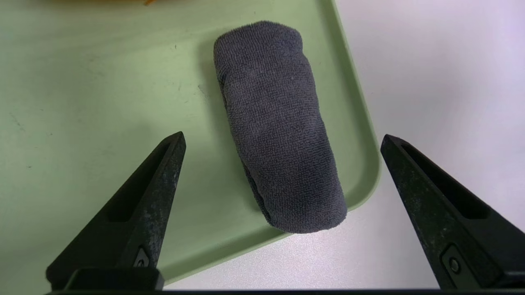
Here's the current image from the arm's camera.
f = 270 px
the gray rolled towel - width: 5.3 centimetres.
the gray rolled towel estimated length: 12.2 centimetres.
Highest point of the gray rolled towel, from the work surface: 4.8 centimetres.
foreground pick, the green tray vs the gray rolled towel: The gray rolled towel.
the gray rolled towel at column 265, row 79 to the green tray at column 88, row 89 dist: 11.5 centimetres.
